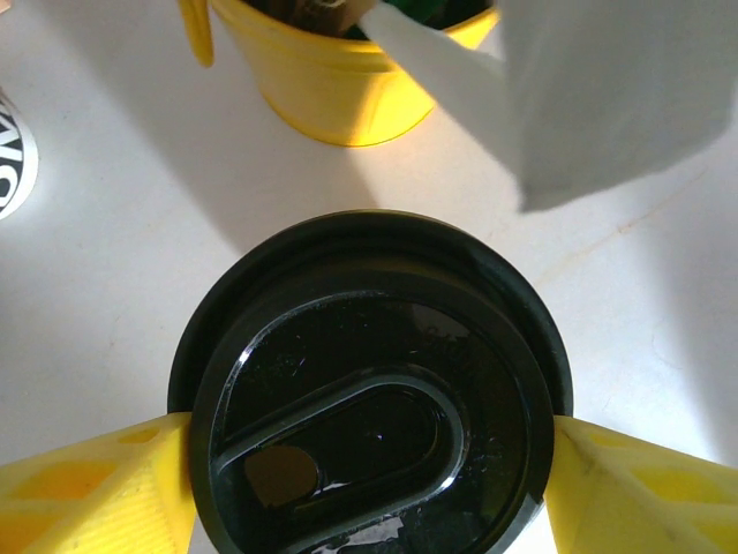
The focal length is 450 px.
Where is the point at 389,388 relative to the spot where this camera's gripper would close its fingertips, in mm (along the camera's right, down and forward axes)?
(3, -12, -7)

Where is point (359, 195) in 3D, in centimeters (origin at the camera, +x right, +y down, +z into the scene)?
(-0.3, -3.7, 20.7)

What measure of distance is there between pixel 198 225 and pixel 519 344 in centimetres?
16.3

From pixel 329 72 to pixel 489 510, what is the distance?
4.38 inches

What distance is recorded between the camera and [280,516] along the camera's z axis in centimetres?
9.2

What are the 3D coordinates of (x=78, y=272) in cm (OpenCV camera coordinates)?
(-13.0, -0.2, 20.3)

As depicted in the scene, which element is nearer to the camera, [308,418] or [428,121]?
[308,418]

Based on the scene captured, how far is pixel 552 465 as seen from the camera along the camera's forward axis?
0.281 feet

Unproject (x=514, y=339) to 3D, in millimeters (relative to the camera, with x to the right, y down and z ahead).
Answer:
(27, 12, 84)

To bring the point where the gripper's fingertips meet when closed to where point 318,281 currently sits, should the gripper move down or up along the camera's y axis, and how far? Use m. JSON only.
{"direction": "up", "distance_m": 0.033}

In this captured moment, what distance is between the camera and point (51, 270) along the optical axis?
0.202 meters

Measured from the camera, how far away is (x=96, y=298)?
205mm

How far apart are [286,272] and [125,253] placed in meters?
0.147

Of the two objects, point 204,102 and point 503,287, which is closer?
point 503,287

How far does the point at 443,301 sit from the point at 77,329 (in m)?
0.192

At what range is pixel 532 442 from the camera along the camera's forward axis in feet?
0.286

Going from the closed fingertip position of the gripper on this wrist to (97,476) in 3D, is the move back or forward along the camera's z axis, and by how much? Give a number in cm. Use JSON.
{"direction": "back", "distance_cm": 2.4}

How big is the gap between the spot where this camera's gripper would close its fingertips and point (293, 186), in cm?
13.8

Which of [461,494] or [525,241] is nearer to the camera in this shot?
[461,494]

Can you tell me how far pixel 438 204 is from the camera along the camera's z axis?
0.209 m

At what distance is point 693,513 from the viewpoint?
0.194 ft

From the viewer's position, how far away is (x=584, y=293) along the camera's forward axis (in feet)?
0.716

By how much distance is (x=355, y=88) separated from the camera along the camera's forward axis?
13.1 cm

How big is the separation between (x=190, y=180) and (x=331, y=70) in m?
0.109

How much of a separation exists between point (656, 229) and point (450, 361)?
18.4 centimetres
